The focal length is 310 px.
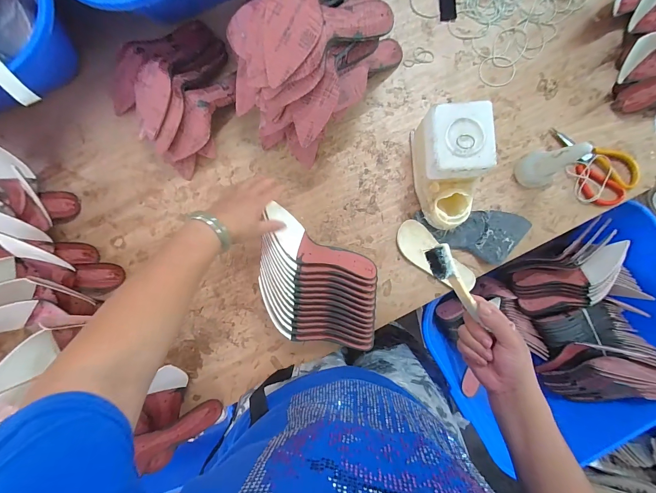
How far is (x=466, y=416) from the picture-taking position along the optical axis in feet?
2.250

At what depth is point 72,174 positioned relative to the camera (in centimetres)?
63.7

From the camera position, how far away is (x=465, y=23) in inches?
24.53

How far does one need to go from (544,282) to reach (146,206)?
944mm

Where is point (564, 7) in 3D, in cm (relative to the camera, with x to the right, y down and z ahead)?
(47.9, -48.4, 61.5)

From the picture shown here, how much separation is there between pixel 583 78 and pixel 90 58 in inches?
39.50

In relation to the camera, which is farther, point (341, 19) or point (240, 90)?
point (240, 90)

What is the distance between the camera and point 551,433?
351 millimetres

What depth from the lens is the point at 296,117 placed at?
52.0cm

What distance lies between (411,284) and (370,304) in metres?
0.096

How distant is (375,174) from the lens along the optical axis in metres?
0.625

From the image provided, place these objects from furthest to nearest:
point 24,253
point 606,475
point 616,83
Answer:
1. point 606,475
2. point 616,83
3. point 24,253

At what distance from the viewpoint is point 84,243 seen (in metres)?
0.618

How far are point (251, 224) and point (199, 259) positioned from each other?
10.3cm

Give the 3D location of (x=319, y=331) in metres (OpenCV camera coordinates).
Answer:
(-0.016, 0.157, 0.566)

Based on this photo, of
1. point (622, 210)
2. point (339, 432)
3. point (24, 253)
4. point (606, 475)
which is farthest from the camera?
point (606, 475)

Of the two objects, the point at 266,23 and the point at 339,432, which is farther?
the point at 266,23

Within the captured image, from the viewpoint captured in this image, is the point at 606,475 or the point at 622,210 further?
the point at 606,475

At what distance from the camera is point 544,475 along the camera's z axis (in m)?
0.334

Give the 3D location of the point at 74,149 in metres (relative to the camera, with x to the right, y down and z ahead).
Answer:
(-0.526, -0.201, 0.636)

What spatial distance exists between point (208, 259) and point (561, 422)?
1011mm

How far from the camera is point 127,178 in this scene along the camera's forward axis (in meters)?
0.631

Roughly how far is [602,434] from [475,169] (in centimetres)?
81.1
